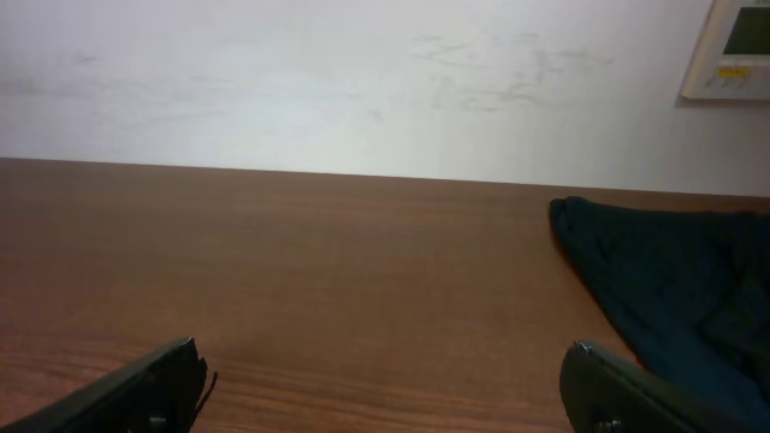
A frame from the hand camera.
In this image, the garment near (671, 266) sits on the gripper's right.
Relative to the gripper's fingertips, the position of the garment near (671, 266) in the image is higher.
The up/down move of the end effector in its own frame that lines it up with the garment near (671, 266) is 14.2 centimetres down.
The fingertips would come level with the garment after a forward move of 27.2 centimetres.
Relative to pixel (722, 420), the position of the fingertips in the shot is higher.
